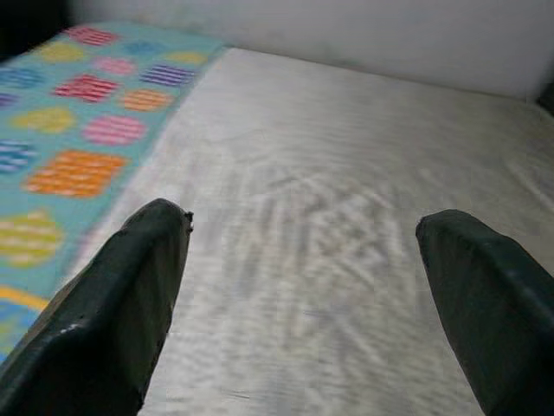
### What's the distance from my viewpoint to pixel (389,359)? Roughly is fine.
47 centimeters

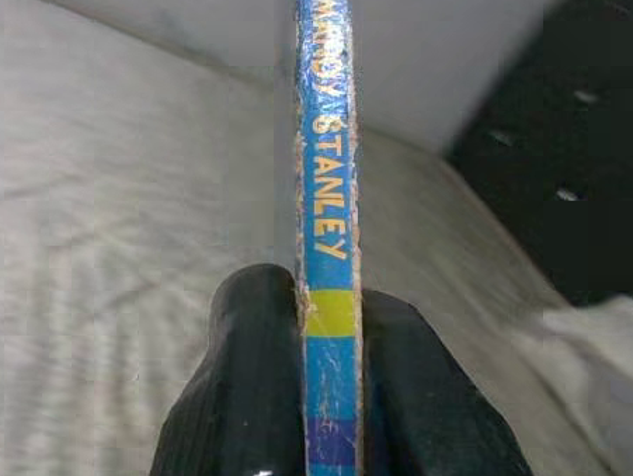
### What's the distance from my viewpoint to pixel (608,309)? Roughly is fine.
99 centimeters

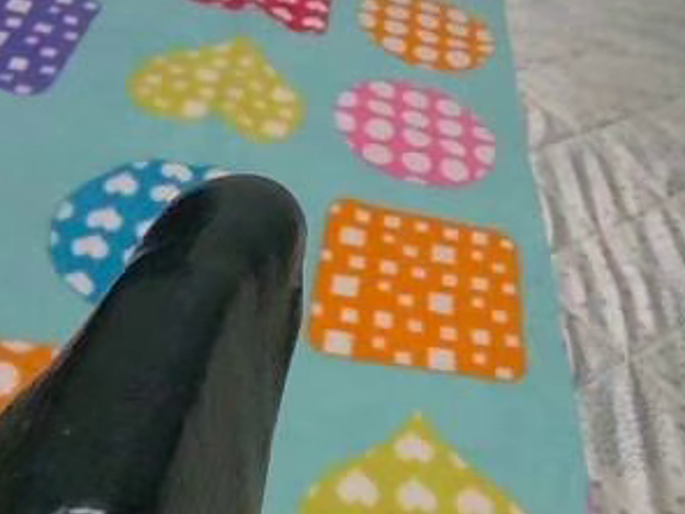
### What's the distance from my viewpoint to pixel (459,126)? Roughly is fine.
75 centimeters

